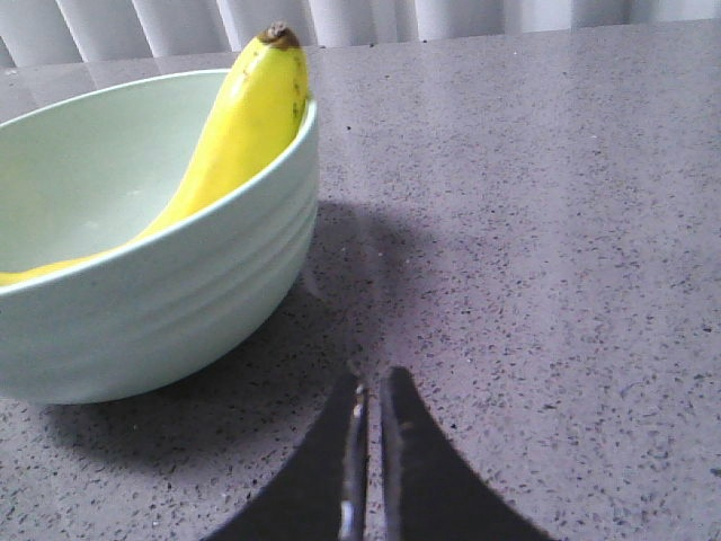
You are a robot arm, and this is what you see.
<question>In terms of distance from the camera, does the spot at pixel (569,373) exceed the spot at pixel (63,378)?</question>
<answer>Yes</answer>
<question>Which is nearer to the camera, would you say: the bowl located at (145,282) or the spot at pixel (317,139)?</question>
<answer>The bowl located at (145,282)</answer>
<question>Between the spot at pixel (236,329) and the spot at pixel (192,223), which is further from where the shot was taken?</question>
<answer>The spot at pixel (236,329)</answer>
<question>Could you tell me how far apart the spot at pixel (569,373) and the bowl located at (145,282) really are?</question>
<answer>15.8 centimeters</answer>
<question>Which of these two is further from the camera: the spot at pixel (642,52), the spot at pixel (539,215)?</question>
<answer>The spot at pixel (642,52)</answer>
